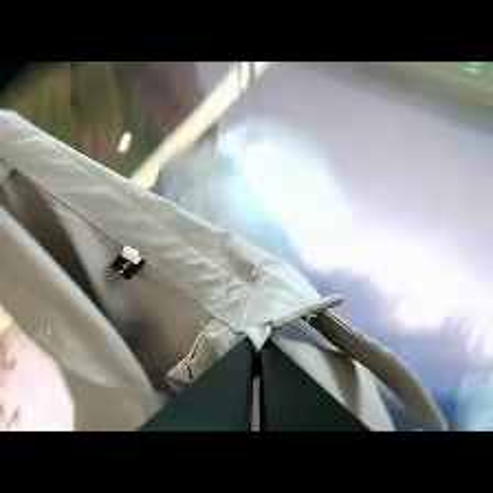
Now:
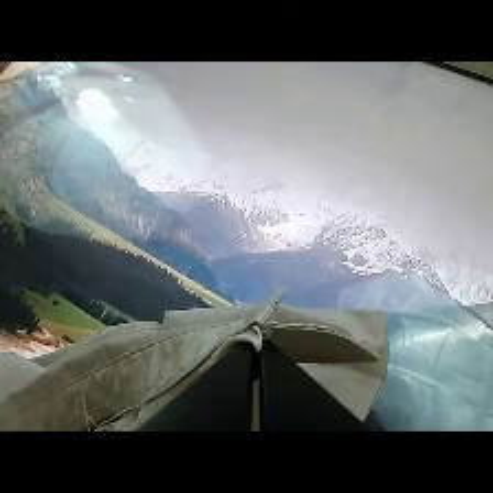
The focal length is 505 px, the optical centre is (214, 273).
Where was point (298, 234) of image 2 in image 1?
[429, 317]
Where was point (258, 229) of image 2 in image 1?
[395, 309]
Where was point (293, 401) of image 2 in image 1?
on the gripper
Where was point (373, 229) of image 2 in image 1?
out of view
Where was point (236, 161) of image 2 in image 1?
[382, 252]
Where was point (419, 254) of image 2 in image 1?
out of view
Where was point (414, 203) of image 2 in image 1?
out of view
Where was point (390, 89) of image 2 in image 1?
out of view
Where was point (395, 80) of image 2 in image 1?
out of view
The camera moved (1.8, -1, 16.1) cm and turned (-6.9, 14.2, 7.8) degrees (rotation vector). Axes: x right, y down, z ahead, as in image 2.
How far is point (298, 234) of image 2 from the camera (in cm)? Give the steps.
Match in image 1: (429, 317)
Lens distortion: small
Without the rotation = (429, 317) rotated by (6.9, -14.2, -7.8) degrees = (293, 236)
Shift in x = 293 − 298 = -5 px, too small to triangulate
Estimated depth ≈ 52.3 cm
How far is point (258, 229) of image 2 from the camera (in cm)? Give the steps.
Match in image 1: (395, 309)
Lens distortion: small
Without the rotation = (395, 309) rotated by (6.9, -14.2, -7.8) degrees = (262, 232)
Shift in x = 262 − 258 = 4 px, too small to triangulate
Estimated depth ≈ 52.6 cm
